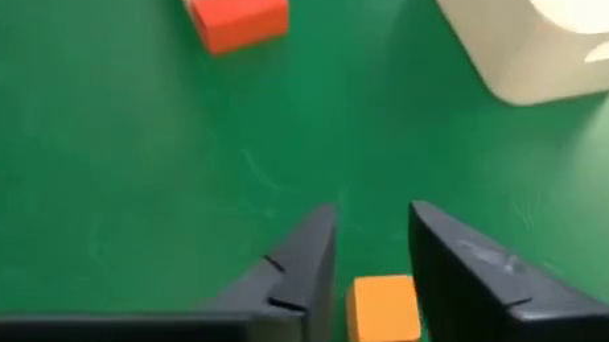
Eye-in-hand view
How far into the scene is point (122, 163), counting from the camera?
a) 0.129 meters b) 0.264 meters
b) 0.264 meters
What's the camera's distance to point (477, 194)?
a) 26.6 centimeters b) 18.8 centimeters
a) 26.6 centimeters
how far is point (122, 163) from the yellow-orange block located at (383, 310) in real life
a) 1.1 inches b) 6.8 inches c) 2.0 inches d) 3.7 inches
b) 6.8 inches
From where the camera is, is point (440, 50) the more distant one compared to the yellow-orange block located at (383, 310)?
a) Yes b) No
a) Yes
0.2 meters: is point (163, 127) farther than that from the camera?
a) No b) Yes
b) Yes
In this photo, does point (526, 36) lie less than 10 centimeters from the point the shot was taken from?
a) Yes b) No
b) No
